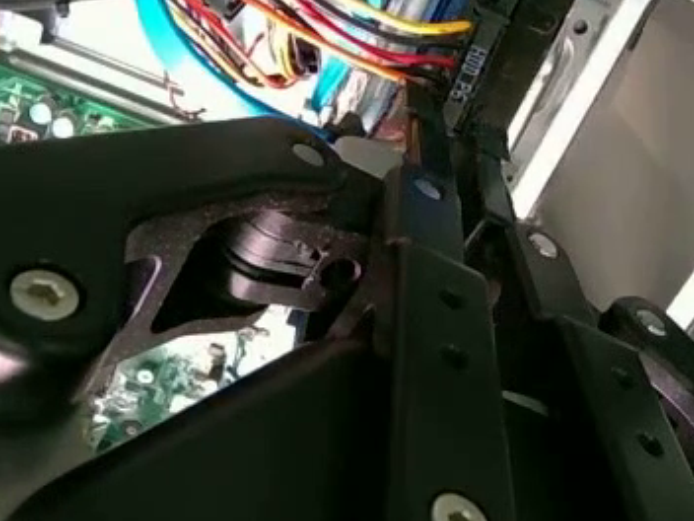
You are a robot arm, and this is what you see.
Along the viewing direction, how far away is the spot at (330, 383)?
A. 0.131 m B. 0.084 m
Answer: B.
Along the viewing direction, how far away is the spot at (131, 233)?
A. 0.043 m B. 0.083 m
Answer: B.
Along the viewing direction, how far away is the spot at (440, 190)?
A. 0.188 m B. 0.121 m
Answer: B.
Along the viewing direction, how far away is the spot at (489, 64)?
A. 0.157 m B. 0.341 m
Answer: A.
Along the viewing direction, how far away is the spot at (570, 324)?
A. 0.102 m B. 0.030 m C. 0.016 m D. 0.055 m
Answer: A.
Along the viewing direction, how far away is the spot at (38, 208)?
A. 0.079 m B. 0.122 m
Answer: A.
